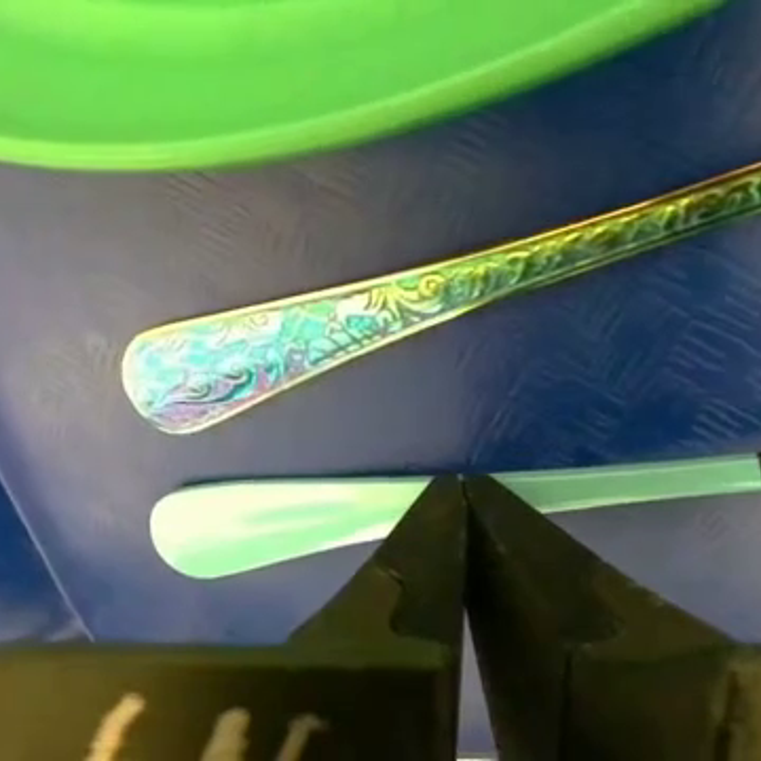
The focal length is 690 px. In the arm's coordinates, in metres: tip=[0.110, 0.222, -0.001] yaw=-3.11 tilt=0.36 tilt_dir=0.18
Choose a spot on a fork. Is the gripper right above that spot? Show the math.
Fork: at (432, 286)
Spot straight below the gripper: (472, 475)
Error right in the picture ≈ -0.007 m
Error up in the picture ≈ 0.033 m
Picture right, in the arm's axes = (cos(yaw), sin(yaw)) = (cos(-3.11), sin(-3.11)) = (-1.000, -0.032)
Picture up, in the arm's axes = (-sin(yaw), cos(yaw)) = (0.032, -1.000)
Move = error right * picture right + error up * picture up = -0.007 * (-1.000, -0.032) + 0.033 * (0.032, -1.000) = (0.008, -0.033) m
New position = tip + move = (0.110, 0.222) + (0.008, -0.033) = (0.118, 0.189) m
Length of the move = sqrt(0.008^2 + (-0.033)^2) = 0.034 m
Lined up (within 0.02 m)? 0.034 >= 0.02, so no
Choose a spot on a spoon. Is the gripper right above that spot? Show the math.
Spoon: at (561, 504)
Spot straight below the gripper: (472, 475)
Error right in the picture ≈ 0.015 m
Error up in the picture ≈ -0.001 m
Picture right, in the arm's axes = (cos(yaw), sin(yaw)) = (cos(-3.11), sin(-3.11)) = (-1.000, -0.032)
Picture up, in the arm's axes = (-sin(yaw), cos(yaw)) = (0.032, -1.000)
Move = error right * picture right + error up * picture up = 0.015 * (-1.000, -0.032) + (-0.001) * (0.032, -1.000) = (-0.015, 0.001) m
New position = tip + move = (0.110, 0.222) + (-0.015, 0.001) = (0.095, 0.223) m
Length of the move = sqrt((-0.015)^2 + 0.001^2) = 0.015 m
Lined up (within 0.02 m)? 0.015 < 0.02, so yes
